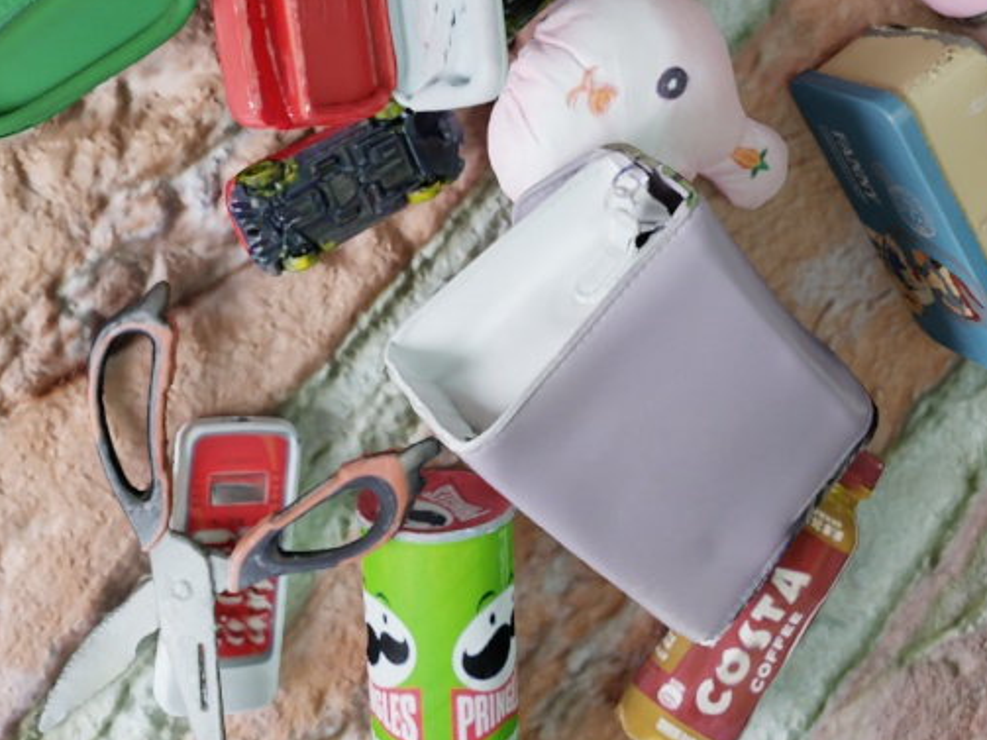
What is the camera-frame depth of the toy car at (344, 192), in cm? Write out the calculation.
Edge pixels: (239, 236), (461, 124)
True size across the line of sight ≈ 10.6 cm
Apparent size = √((461 - 239)² + (236 - 124)²) = 249 px
Focal length ≈ 1800 px
Depth = focal length · true size / apparent size = 1800 · 10.6 / 249 = 76.6 cm
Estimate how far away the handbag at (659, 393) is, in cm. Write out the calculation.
Edge pixels: (473, 260), (770, 576)
True size across the line of sight ≈ 18.8 cm
Apparent size = √((770 - 473)² + (576 - 260)²) = 434 px
Depth = focal length · true size / apparent size = 1800 · 18.8 / 434 = 78.0 cm
